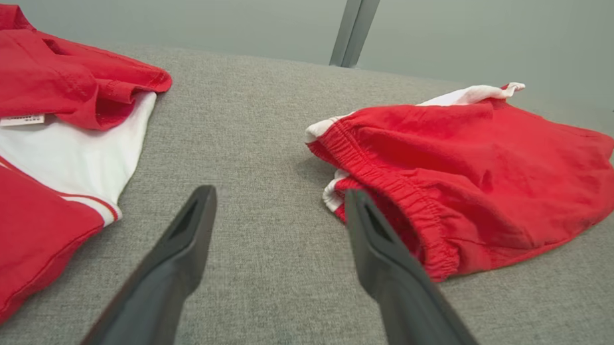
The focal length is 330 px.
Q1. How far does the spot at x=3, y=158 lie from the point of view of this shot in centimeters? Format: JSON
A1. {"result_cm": 14.9}

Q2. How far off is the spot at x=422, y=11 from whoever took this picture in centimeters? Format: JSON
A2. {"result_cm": 63.9}

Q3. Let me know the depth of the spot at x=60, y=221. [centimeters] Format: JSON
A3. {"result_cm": 12.3}

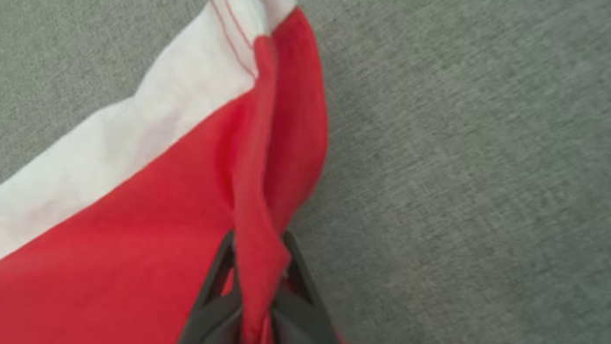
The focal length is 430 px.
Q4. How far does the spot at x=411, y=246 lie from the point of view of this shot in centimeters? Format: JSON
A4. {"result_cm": 11.6}

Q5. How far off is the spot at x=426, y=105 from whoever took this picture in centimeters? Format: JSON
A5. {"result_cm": 12.3}

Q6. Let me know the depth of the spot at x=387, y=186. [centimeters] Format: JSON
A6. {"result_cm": 12.0}

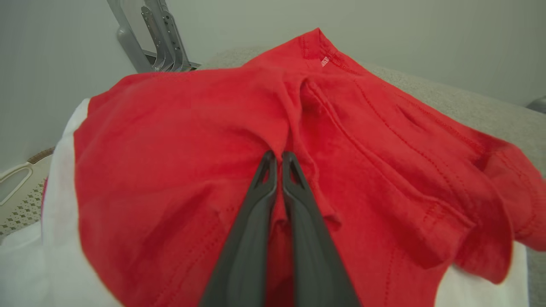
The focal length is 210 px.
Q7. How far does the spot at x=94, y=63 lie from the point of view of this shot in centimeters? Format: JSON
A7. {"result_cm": 42.4}

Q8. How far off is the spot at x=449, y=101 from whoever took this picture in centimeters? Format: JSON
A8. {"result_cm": 17.5}

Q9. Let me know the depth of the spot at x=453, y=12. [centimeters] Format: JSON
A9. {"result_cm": 30.6}

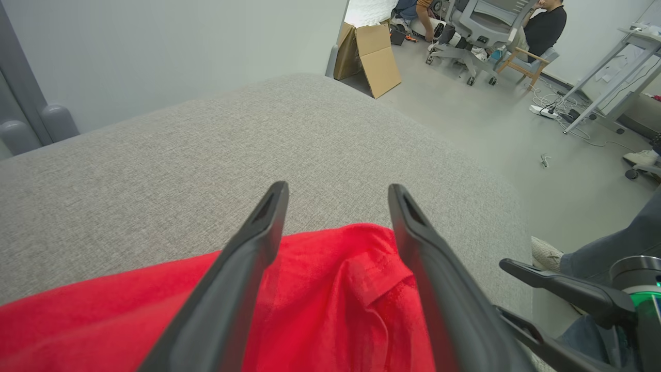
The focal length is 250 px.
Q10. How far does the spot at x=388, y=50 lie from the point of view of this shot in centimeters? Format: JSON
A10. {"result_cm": 128.7}

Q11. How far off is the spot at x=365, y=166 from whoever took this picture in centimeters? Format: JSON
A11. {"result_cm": 27.3}

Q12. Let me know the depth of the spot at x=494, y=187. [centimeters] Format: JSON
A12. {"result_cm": 32.2}

